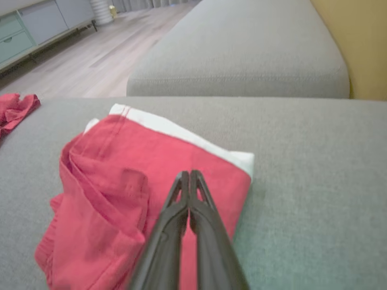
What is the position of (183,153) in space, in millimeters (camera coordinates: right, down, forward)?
(-8, 7, 165)

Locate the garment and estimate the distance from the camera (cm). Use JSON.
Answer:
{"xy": [122, 189], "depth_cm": 13.6}

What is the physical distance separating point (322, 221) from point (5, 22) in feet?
8.614

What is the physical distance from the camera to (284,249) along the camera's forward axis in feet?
0.463

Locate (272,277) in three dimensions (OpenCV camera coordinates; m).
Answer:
(0.055, 0.091, 0.129)

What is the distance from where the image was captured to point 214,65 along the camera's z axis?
1.595ft

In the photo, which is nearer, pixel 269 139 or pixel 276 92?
pixel 269 139

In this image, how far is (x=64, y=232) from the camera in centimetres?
12.5

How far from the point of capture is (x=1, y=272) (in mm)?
159

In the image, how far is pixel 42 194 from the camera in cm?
21.7

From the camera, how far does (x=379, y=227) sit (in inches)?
5.63

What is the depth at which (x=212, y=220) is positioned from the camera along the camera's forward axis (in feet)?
0.225

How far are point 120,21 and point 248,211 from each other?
3594mm

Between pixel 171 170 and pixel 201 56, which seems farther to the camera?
pixel 201 56

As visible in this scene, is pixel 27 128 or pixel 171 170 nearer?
pixel 171 170

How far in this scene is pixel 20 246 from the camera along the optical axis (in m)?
0.174

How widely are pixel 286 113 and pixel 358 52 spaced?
329 mm

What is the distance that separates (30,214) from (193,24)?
75.9cm
